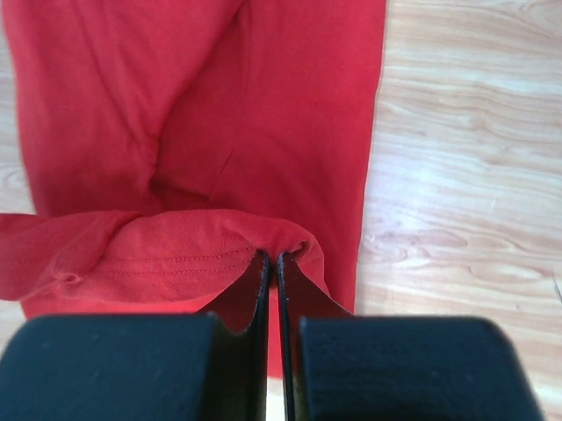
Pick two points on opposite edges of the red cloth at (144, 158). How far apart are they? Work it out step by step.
Actual span ≈ 23.4 cm
Edge pixels: (24, 158), (367, 158)
Span in the image = 367 - 24 = 343 px
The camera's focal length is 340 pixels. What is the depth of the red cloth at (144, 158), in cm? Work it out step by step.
Depth = focal length · actual span / span in the image = 340 · 23.4 / 343 = 23.2 cm
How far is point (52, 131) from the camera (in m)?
0.225
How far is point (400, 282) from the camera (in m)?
0.232
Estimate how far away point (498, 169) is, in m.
0.202
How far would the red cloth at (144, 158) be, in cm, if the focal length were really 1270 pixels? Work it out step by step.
Depth = focal length · actual span / span in the image = 1270 · 23.4 / 343 = 86.6 cm
